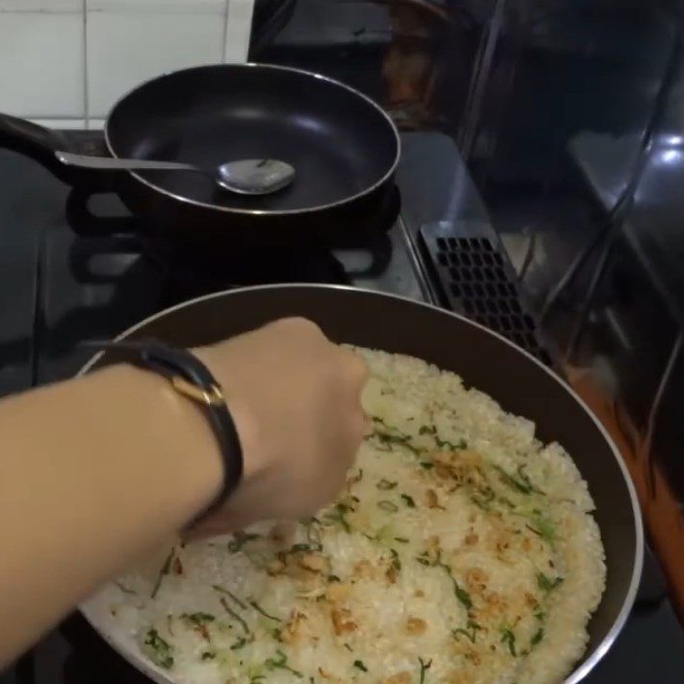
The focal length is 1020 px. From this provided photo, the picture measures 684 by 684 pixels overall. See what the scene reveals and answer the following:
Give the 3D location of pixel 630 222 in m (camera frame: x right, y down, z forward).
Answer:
(0.33, -0.14, 1.18)

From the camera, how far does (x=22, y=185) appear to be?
95 centimetres

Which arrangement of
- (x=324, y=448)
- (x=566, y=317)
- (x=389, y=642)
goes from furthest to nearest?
(x=566, y=317)
(x=389, y=642)
(x=324, y=448)

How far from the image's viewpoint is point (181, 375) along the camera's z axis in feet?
1.57

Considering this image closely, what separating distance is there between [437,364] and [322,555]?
0.67ft

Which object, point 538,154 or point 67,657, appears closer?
point 67,657

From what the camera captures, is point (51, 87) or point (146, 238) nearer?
point (146, 238)

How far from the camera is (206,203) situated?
0.90 metres

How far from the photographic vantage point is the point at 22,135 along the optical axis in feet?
2.77

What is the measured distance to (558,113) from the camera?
4.11 ft

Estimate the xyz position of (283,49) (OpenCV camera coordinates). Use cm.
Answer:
(-6, -32, 111)

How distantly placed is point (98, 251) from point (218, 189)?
0.12m

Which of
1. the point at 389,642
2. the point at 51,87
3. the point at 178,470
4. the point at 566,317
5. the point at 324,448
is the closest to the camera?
the point at 178,470

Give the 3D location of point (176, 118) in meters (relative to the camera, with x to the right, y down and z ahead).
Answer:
(-0.16, -0.21, 0.98)

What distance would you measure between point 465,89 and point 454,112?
0.03 metres

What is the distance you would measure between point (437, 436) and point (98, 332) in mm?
284

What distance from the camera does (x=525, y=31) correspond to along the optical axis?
3.87 feet

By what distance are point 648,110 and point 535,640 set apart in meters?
0.72

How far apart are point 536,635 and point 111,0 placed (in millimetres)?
716

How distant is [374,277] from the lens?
92cm

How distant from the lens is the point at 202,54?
1072mm

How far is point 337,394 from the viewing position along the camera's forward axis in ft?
1.81

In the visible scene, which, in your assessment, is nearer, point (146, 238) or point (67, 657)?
point (67, 657)
